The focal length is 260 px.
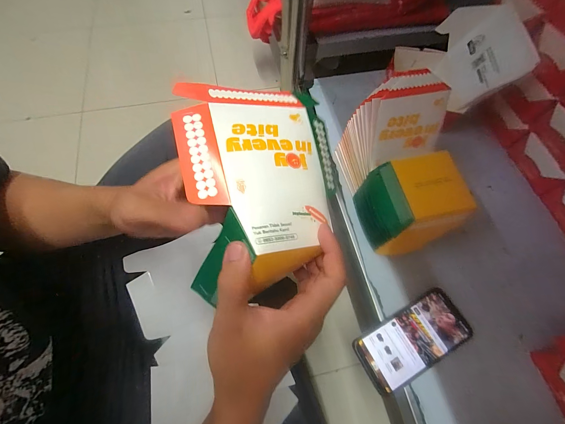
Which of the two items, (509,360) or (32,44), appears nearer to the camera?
(509,360)

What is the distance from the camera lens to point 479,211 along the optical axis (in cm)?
49.1

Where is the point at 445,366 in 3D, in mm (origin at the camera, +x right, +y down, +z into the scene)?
(248, 236, 403)

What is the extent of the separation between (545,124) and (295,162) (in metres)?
0.53

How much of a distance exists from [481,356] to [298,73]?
2.090ft

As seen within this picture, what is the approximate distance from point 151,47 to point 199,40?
0.20 m

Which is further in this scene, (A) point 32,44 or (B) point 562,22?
(A) point 32,44

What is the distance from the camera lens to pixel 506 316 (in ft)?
1.37

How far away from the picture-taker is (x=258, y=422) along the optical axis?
0.22 m

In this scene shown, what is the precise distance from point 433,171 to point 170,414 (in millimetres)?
472

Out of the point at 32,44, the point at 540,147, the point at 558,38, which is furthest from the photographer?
the point at 32,44

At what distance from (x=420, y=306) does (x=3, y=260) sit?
60.7 cm

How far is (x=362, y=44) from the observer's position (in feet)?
2.31

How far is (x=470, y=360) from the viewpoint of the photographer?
1.307ft

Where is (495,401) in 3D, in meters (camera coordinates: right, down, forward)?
(0.301, 0.267, 0.372)

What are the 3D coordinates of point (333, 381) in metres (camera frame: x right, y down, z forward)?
(0.119, 0.395, 0.614)

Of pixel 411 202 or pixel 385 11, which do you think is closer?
pixel 411 202

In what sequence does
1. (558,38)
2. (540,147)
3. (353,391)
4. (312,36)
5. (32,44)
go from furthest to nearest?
(32,44), (312,36), (353,391), (540,147), (558,38)

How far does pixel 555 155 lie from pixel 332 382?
0.64 m

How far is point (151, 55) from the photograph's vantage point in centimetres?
106.9

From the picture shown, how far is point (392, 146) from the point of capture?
0.39 metres

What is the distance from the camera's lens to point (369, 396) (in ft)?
1.90

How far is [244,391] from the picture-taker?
7.72 inches
